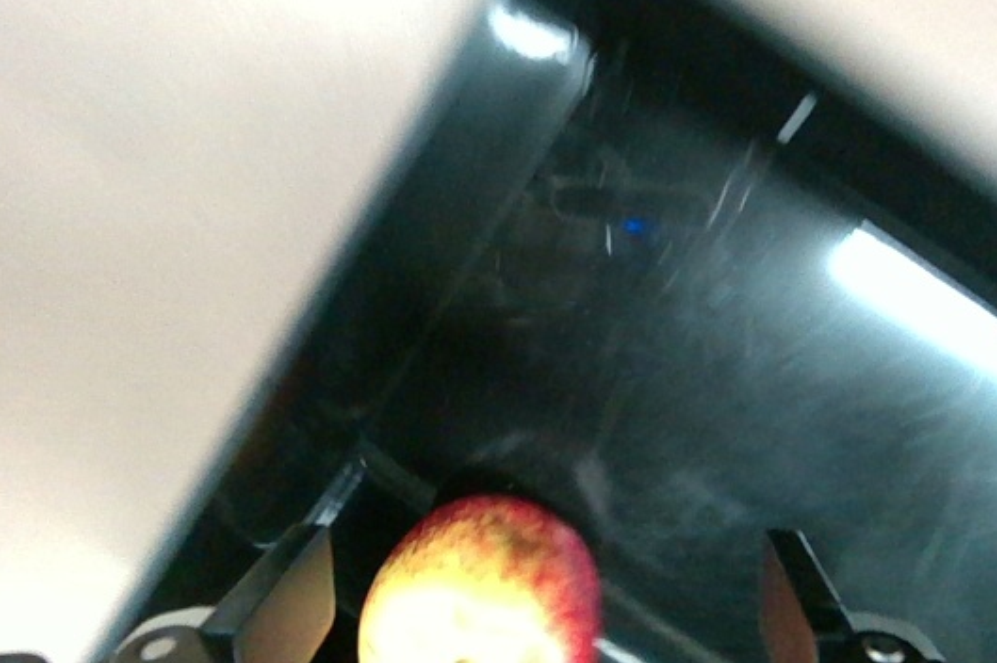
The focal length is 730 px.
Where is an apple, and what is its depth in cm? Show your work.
Position in the image: (479, 616)
Endpoints: (360, 615), (600, 615)
Size in the image = 600 − 360 = 240 px
Actual size ≈ 5.6 cm
Distance from the camera = focal length × actual size / size in the image = 730 × 5.6 / 240 = 17.0 cm
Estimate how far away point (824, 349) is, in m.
0.244
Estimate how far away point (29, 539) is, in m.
0.279
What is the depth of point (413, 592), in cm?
16.3
